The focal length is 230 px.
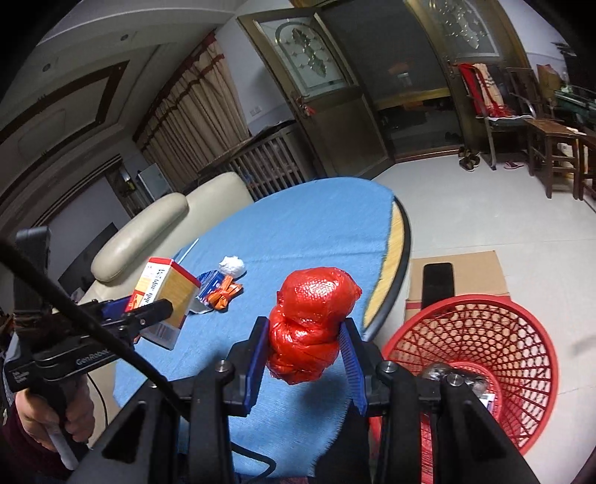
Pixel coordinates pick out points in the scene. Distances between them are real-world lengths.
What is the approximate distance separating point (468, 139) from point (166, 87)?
4.34m

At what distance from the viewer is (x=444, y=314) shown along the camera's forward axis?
26.9cm

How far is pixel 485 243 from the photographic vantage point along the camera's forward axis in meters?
0.95

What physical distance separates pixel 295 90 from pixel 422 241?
1.59 m

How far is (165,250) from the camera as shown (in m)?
0.86

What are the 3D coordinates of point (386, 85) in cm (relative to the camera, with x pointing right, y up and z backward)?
(92.2, 192.1, -181.6)

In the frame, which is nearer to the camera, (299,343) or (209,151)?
(299,343)

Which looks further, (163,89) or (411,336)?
(163,89)

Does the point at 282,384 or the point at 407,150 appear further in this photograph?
the point at 407,150

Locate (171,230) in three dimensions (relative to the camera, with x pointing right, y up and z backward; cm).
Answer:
(-56.9, 13.9, -88.3)

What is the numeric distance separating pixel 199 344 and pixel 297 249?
0.866 ft

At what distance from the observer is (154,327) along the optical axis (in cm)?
16.5

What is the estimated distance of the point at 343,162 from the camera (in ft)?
6.67

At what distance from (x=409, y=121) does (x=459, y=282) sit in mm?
2550

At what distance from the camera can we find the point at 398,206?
42.2 centimetres

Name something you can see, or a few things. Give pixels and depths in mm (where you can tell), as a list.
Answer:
- red mesh basket [484, 346]
- dark phone-like slab [438, 279]: 441 mm
- knotted red plastic bag [313, 320]: 113 mm
- cardboard box [466, 275]: 407 mm

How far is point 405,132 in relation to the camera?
2.21 metres

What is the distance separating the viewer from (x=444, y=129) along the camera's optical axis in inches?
76.92
